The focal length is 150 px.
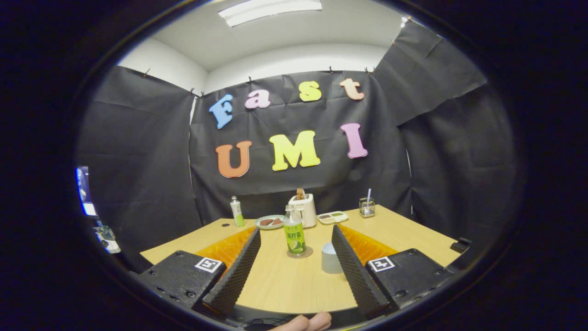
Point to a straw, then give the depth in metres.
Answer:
(369, 194), 0.744 metres

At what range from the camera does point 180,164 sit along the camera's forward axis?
0.88 m

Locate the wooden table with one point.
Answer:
(284, 280)

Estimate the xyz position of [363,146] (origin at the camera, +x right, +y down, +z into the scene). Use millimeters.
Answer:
(471, -184, 993)

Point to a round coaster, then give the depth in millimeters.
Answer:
(308, 251), 437 millimeters

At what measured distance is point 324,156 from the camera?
101.0 cm

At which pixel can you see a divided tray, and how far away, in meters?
[333,217], 0.744 meters

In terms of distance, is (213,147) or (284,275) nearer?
(284,275)

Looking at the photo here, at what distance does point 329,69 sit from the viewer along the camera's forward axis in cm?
111.0

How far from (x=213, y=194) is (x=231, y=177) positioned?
0.705ft

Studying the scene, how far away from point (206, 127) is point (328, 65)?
1361 millimetres

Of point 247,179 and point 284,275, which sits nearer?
point 284,275

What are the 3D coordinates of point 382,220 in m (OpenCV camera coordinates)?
(0.398, 0.280, 0.573)

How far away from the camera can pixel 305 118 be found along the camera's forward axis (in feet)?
3.48

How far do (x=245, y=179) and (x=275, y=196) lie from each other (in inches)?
10.11

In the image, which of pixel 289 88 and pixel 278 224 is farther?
pixel 289 88

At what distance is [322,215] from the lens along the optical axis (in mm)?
816

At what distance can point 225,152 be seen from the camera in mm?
1054

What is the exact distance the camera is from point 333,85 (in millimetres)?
1072

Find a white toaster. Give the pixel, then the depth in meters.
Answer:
[307, 211], 0.688 meters

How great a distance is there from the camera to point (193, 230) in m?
0.82

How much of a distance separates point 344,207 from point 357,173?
0.939 ft

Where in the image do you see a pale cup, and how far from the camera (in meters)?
(331, 258), 0.285 meters
